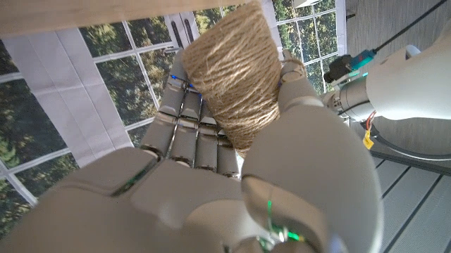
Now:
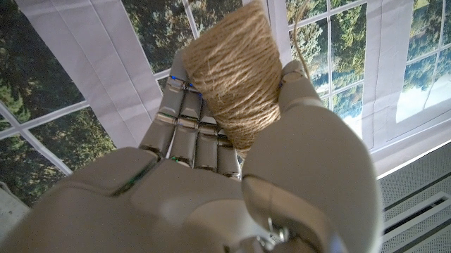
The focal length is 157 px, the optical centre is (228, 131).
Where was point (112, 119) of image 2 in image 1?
[88, 160]
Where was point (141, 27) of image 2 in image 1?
[117, 98]
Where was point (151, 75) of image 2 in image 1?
[122, 127]
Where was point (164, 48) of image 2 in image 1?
[133, 110]
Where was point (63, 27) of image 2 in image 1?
[60, 101]
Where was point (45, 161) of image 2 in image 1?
[21, 200]
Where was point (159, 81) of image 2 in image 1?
[128, 131]
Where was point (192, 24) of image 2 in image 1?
[153, 96]
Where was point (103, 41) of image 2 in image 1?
[88, 108]
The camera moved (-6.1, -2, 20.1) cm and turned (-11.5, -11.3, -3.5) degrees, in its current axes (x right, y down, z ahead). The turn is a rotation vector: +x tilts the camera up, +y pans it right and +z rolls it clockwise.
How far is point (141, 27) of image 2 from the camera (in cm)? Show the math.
In image 1: (117, 98)
Lens distortion: small, but non-square pixels can throw off triangulation
Depth ~ 32.0 cm
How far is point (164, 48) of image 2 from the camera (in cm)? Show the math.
In image 1: (133, 110)
Lens distortion: small, but non-square pixels can throw off triangulation
Depth ~ 33.9 cm
